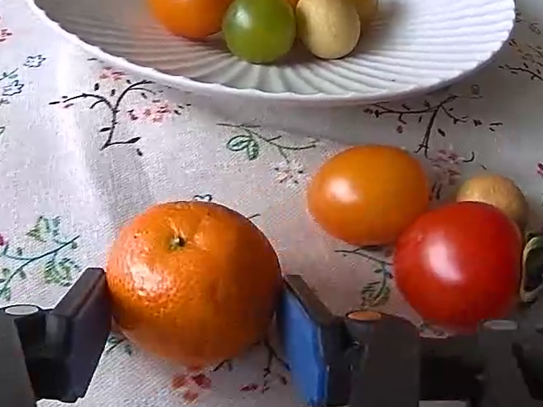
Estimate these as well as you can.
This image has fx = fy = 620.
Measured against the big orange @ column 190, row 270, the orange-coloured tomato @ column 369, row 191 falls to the right in the image.
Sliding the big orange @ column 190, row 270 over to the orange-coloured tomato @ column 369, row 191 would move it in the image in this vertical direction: up.
